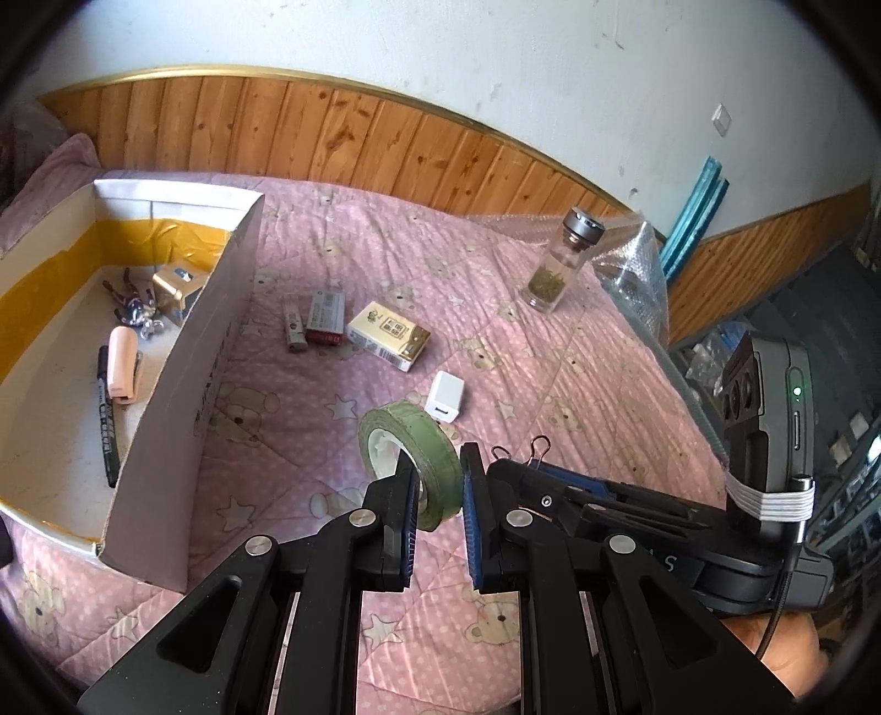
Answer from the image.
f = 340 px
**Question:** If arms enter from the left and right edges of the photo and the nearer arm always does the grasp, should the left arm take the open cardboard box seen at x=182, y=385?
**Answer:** yes

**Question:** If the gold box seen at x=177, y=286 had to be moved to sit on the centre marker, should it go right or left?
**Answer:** right

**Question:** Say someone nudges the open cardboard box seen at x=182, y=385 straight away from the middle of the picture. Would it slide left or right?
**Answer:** left

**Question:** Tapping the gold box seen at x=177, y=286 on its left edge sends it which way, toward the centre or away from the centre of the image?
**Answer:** toward the centre

